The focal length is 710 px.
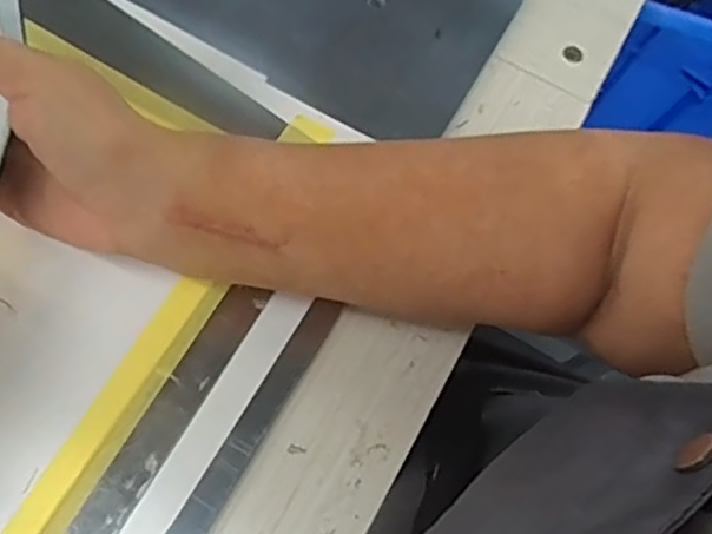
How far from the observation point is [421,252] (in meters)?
0.311

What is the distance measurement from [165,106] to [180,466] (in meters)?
0.198

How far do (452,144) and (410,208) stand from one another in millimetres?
38

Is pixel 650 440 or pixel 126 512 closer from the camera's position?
pixel 650 440

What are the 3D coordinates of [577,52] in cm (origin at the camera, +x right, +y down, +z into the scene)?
(13.4, -13.2, 47.2)

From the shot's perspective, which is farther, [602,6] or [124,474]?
[602,6]

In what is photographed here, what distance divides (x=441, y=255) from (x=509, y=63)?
0.200 metres

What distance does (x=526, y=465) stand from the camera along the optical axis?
0.259 metres

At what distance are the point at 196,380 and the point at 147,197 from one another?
103mm

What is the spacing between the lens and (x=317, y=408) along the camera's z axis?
357 millimetres

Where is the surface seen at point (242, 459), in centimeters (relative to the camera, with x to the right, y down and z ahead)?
(-5.6, 9.3, 33.7)

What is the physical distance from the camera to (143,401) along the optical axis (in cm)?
33.4

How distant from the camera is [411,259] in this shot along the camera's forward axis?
31.3 centimetres

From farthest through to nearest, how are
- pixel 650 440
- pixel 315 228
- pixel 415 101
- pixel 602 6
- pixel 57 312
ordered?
pixel 602 6, pixel 415 101, pixel 57 312, pixel 315 228, pixel 650 440

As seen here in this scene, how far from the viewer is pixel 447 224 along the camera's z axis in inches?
12.13

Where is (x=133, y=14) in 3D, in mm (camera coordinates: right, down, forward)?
(-132, -148, 415)

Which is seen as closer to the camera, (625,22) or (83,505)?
(83,505)

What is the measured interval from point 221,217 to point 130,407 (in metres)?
0.110

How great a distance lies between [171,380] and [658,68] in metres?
0.430

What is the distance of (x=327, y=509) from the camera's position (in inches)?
13.43

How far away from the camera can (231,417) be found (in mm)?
340

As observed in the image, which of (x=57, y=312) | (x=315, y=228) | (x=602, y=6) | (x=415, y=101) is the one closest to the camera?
(x=315, y=228)

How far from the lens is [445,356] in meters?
0.382
